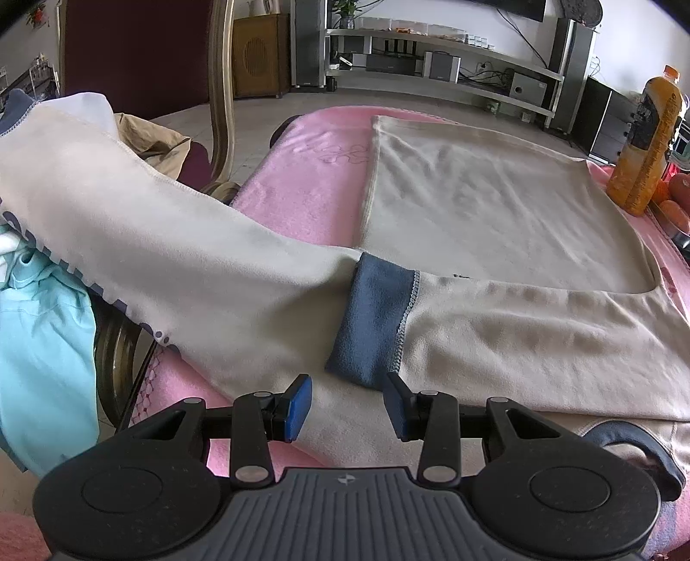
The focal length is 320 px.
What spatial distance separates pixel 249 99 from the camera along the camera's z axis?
1.811 m

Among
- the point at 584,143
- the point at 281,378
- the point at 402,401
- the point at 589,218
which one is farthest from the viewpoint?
the point at 584,143

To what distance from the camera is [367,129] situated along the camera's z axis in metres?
0.452

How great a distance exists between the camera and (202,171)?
315 millimetres

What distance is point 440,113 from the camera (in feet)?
5.602

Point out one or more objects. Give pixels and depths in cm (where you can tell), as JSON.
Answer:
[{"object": "turquoise garment", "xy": [39, 341]}, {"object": "orange bottle", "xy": [647, 142]}, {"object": "slate-blue cuff", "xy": [371, 319], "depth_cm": 20.0}, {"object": "cream sweatshirt", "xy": [496, 207], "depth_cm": 32.8}]

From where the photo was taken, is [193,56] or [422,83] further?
[422,83]

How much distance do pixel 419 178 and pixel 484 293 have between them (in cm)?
19.5

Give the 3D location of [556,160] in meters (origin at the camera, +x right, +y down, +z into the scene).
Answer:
(0.360, -0.248, 0.427)

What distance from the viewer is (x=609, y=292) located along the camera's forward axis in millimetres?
238

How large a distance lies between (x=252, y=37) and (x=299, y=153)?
1.920 m

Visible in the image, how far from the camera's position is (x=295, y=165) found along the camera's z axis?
371mm

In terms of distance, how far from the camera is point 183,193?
192mm

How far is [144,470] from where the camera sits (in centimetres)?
5.3

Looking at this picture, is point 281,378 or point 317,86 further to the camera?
point 317,86

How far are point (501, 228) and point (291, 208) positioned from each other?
0.216 meters

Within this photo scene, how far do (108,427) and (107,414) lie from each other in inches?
0.42

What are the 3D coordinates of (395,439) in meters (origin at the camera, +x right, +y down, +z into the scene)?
(0.026, 0.075, 0.166)
